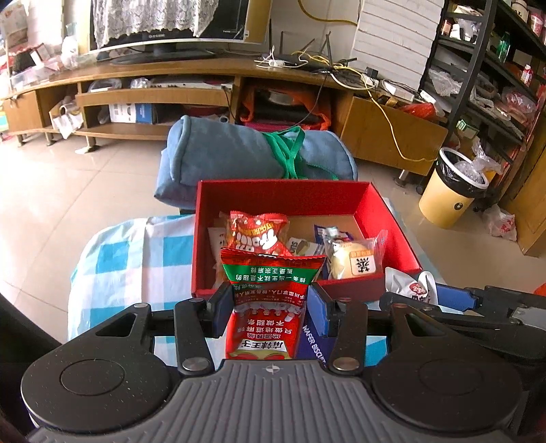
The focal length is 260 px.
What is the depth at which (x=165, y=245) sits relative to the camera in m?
0.35

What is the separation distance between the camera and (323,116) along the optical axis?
0.88m

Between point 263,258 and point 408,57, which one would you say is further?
point 408,57

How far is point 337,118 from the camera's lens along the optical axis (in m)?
0.92

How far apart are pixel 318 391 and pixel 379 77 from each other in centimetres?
123.3

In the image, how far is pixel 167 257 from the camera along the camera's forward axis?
13.43 inches

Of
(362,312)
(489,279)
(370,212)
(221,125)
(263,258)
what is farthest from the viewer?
(489,279)

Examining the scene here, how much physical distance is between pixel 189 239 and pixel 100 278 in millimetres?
149

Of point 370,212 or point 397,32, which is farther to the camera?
point 397,32

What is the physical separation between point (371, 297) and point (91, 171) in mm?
1100

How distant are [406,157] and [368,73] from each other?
1.316 feet

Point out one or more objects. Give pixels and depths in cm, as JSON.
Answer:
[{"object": "upright red-and-green foil snack packet", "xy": [268, 303], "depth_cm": 14.6}]

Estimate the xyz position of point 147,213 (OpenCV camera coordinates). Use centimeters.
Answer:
(-40.4, -5.5, 75.6)

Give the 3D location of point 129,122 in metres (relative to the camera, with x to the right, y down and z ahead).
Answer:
(-0.626, -0.471, 0.916)

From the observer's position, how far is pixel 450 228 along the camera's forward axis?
95.4cm

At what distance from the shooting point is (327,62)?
34.13 inches

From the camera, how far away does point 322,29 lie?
0.88m

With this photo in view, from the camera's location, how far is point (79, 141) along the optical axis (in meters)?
1.00
